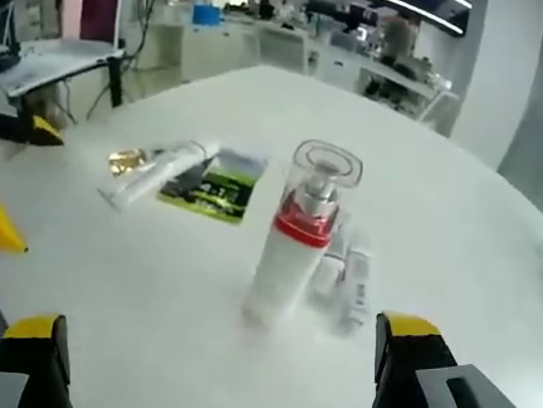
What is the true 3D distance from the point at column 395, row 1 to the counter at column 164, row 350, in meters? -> 5.22 meters
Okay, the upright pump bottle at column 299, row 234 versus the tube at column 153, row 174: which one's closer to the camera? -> The upright pump bottle
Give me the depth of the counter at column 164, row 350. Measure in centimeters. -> 19 centimeters
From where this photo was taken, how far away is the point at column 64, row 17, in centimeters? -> 44 centimeters
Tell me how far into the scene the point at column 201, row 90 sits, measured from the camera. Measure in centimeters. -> 68 centimeters
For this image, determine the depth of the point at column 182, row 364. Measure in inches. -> 7 inches
